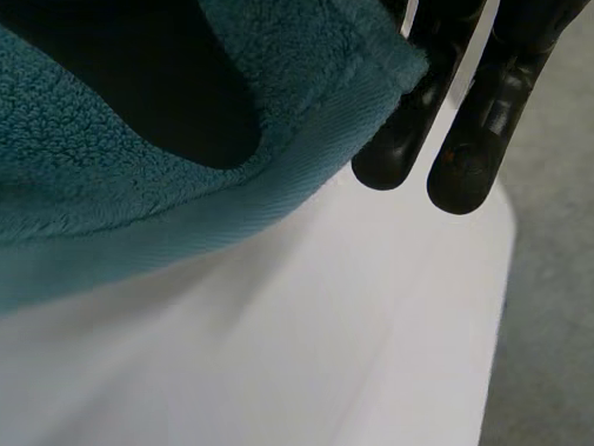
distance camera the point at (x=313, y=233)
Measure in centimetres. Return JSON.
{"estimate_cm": 29.3}
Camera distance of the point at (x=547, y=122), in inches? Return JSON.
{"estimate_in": 21.9}
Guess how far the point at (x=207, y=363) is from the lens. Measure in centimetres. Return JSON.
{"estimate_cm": 21.0}
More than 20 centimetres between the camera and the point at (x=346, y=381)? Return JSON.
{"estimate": true}
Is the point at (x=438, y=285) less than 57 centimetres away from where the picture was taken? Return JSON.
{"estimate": true}
